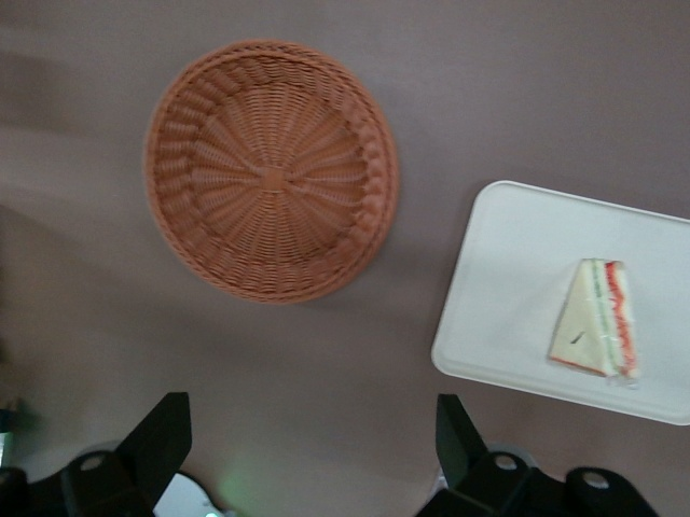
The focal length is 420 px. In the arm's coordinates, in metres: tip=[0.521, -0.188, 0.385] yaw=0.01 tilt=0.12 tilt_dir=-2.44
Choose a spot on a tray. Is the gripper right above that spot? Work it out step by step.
Tray: pixel (528, 237)
Where the gripper would land: (361, 239)
Error right in the picture ≈ 0.206 m
Error up in the picture ≈ -0.004 m
Picture right, in the arm's axes = (cos(yaw), sin(yaw)) = (cos(0.01), sin(0.01)) = (1.000, 0.010)
Picture up, in the arm's axes = (-sin(yaw), cos(yaw)) = (-0.010, 1.000)
Move = error right · picture right + error up · picture up = 0.206 · (1.000, 0.010) + (-0.004) · (-0.010, 1.000) = (0.206, -0.002) m
New position = tip + move = (0.521, -0.188) + (0.206, -0.002) = (0.727, -0.190) m
Distance to move = √(0.206² + (-0.002)²) = 0.206 m
Lined up (within 0.02 m)? 0.206 ≥ 0.02, so no
